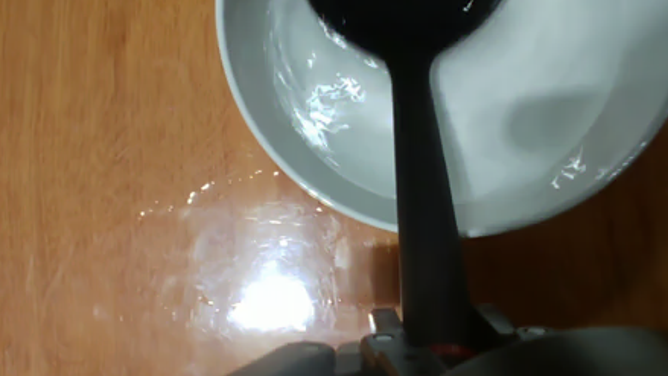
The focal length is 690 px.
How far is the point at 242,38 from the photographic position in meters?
0.278

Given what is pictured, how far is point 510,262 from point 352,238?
7.7 cm

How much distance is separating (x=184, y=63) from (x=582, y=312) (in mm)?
229

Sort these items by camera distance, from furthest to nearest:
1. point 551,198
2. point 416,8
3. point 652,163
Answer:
point 652,163, point 416,8, point 551,198

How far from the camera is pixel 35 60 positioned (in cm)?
35.2

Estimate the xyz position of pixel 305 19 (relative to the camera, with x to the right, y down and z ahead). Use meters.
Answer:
(-0.013, -0.076, 0.307)

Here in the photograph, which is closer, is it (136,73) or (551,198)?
(551,198)

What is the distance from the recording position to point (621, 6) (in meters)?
0.296

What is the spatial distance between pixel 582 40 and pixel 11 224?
0.958 ft

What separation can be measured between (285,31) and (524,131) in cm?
11.8

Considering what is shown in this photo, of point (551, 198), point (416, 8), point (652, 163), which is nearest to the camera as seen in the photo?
point (551, 198)

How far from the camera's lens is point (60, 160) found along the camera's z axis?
350 mm

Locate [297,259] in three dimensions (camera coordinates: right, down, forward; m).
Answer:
(-0.018, 0.035, 0.341)

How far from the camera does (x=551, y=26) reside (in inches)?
12.42

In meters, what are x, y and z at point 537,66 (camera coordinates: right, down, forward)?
(0.094, -0.056, 0.318)

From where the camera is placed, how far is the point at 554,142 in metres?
0.311

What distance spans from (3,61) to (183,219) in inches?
4.98

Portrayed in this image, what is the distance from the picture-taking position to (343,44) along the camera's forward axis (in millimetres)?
313

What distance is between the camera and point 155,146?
0.347 metres

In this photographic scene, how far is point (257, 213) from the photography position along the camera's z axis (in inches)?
13.49

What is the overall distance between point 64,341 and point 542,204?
24.0 cm

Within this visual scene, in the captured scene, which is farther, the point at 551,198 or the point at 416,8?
the point at 416,8

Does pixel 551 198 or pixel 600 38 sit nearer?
pixel 551 198
